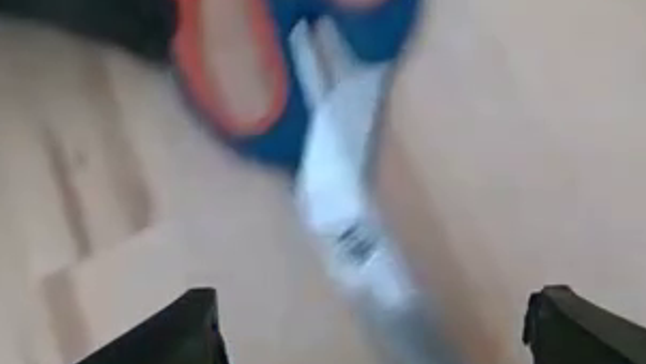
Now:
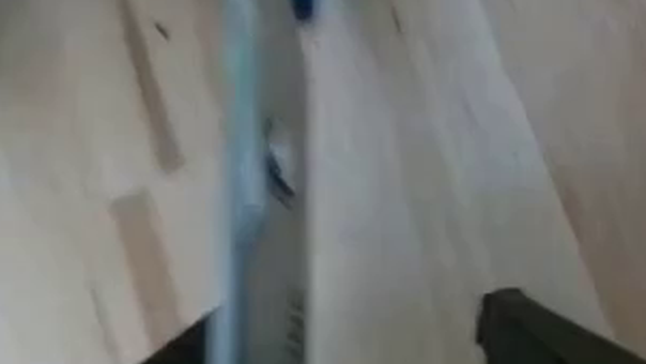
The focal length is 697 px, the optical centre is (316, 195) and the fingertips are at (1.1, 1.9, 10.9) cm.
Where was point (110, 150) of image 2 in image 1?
[36, 238]
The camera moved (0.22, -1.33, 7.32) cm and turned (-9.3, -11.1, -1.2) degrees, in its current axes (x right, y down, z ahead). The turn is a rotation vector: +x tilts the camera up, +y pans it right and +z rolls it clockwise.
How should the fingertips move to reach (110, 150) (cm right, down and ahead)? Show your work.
Same point in image 1: (36, 238)
Lens distortion: small
With the camera's turn undone = (36, 238) rotated by (9.3, 11.1, 1.2) degrees = (183, 121)
Shift in x = 183 − 110 = 73 px
Pixels from centre = 183 − 316 = -133 px
Depth = (focal length × move right − pixels from centre × move ahead) / shift = (697 × 0.22 − (-133) × 7.32) / 73 = (153.34 − (-973.56)) / 73 = 1126.9 / 73 = 15.4 cm
Right of the camera = (x − centre x) × depth / focal length = (110 − 316) × 15.4 / 697 = -4.6 cm
Down from the camera = (y − centre y) × depth / focal length = (150 − 195) × 15.4 / 697 = -1.0 cm
Offset = (right, down, depth) − fingertips = (-4.6, -1.0, 15.4) − (1.1, 1.9, 10.9) = (-5.7, -2.9, 4.5) cm
Is that point where the fingertips would close? no
